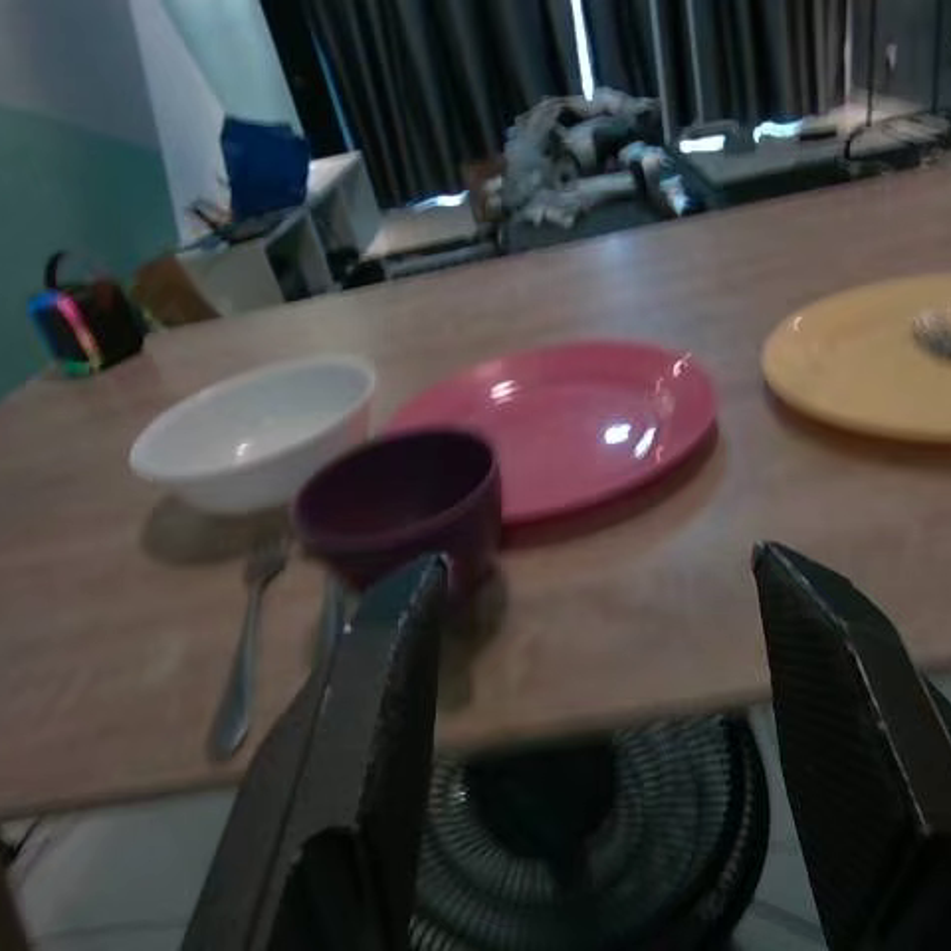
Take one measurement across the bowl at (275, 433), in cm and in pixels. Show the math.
Real size ~ 13.2 cm
Opposite edges: (143, 478), (369, 403)
Size in the image = sqrt((369 - 143)**2 + (478 - 403)**2) = 238 px
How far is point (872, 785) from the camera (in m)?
0.073
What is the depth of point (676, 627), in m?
0.328
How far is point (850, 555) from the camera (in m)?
0.341
